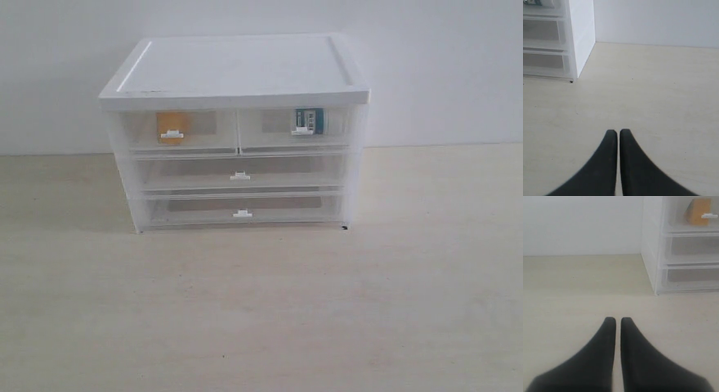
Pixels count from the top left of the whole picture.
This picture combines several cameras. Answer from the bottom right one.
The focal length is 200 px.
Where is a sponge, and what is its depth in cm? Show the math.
Position in the image: (699, 211)
Edge pixels: (685, 212), (710, 212)
Span in the image = 710 - 685 = 25 px
Actual span ≈ 4.9 cm
Distance from the camera = focal length * actual span / span in the image = 200 * 4.9 / 25 = 39.2 cm
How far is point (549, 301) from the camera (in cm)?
46.9
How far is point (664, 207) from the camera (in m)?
0.388
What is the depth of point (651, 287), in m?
0.513
